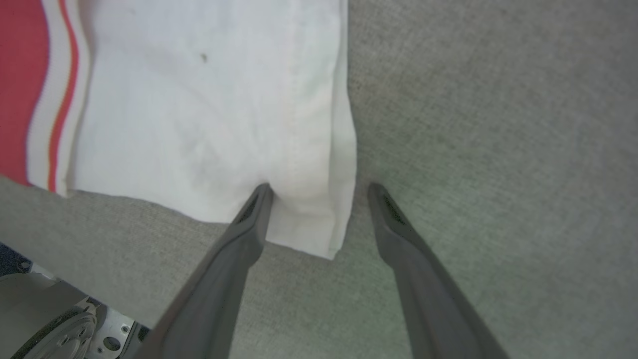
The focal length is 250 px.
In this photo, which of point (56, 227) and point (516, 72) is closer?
point (516, 72)

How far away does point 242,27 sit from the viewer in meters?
0.081

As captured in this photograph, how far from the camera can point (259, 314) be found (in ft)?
0.360

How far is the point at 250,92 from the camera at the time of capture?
0.284ft

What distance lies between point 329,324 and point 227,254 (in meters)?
0.067

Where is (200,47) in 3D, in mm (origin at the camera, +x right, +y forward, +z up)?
(-41, 83, 45)

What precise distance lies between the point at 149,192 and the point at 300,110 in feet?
0.232

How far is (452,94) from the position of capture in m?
0.086

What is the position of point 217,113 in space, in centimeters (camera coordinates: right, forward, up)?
(-3.8, 9.0, 2.4)

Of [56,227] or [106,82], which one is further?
[56,227]

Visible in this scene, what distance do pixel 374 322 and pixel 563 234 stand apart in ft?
0.285

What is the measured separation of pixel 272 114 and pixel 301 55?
0.072 ft

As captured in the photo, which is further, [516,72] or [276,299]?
[276,299]

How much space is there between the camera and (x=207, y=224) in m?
0.101

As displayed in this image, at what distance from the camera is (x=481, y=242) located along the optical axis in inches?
3.77

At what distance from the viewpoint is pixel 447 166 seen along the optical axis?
91 millimetres

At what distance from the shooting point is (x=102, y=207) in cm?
10.3

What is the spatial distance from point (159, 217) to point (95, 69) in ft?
0.200

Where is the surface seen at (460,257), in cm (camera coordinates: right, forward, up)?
(5.8, 9.7, -3.3)

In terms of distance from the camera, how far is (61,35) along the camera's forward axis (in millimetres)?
81
